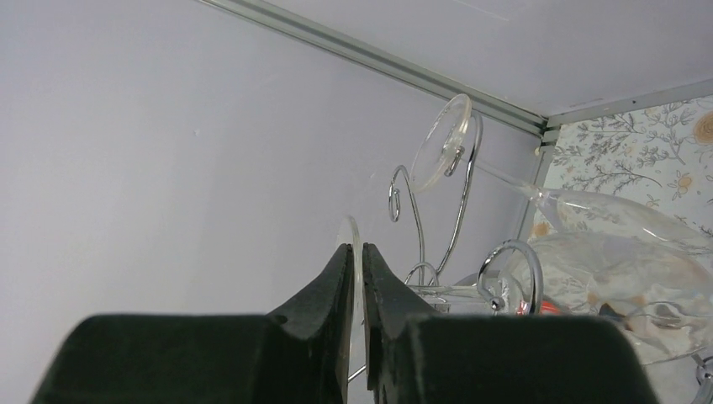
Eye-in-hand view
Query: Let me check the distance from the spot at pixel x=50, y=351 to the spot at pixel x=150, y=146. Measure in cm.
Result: 36.1cm
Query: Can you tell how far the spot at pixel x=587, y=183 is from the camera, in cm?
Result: 54.1cm
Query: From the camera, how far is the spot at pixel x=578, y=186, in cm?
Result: 55.3cm
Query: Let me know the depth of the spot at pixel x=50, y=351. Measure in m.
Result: 0.572m
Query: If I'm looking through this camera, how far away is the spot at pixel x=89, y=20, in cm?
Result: 54.5cm
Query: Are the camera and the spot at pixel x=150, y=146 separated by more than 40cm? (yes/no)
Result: yes
